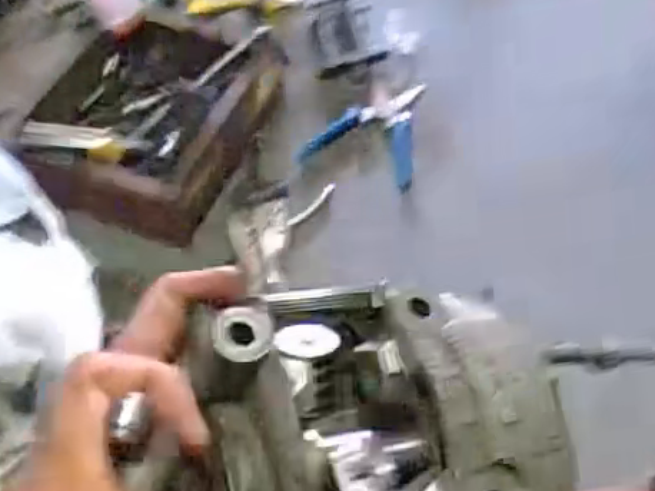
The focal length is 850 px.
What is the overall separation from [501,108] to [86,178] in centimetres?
71.8

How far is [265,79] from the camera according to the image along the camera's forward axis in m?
0.999

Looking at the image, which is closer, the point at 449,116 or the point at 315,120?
the point at 315,120

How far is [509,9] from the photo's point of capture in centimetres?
129.5

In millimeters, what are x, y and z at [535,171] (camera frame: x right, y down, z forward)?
(325, -116, 1327)

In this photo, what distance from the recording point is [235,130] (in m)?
0.933

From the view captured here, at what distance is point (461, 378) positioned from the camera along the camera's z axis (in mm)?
260

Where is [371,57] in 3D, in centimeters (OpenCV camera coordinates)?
(5.3, -22.7, 102.9)

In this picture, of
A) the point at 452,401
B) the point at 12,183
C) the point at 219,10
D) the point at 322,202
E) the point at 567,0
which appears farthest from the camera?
the point at 567,0

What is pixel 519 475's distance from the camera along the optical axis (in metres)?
0.254

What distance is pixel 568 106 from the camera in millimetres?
1278

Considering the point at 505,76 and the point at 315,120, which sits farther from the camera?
the point at 505,76

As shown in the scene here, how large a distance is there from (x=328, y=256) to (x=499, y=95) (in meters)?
0.516

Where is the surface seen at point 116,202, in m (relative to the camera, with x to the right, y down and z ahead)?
(-0.215, -0.044, 0.869)

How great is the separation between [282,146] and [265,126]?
3.1 cm

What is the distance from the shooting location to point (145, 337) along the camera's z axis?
288 mm

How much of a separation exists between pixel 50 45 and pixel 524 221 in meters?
0.751

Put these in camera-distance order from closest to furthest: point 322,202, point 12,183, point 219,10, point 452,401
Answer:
point 452,401
point 12,183
point 322,202
point 219,10

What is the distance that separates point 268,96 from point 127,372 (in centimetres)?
77.4

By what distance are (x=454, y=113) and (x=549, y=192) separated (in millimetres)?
199

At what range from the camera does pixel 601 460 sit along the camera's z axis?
122.0 cm

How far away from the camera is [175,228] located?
2.937ft

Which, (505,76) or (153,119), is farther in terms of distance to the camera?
(505,76)
